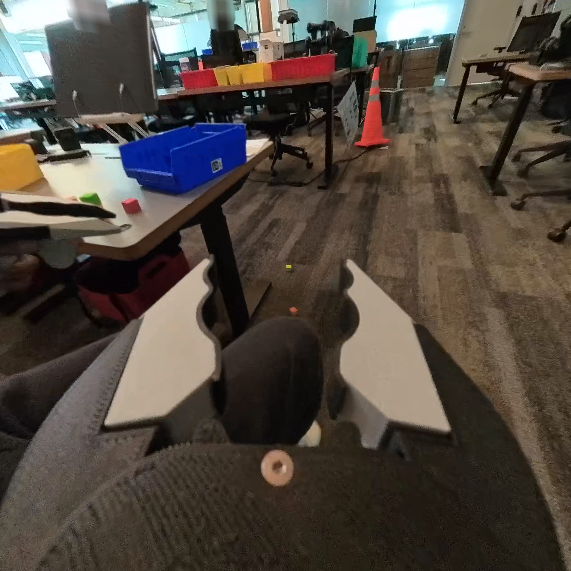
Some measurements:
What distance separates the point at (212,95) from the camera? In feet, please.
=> 6.9
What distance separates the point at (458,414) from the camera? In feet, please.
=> 0.2
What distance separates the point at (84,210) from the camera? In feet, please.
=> 1.0
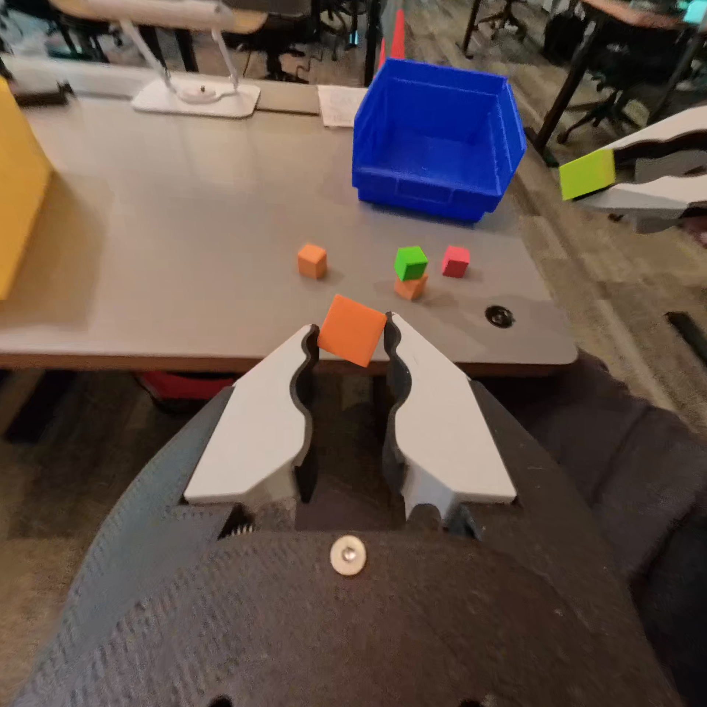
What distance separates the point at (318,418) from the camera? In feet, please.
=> 3.1
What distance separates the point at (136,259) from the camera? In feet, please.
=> 1.2
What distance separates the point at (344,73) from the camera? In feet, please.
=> 8.9
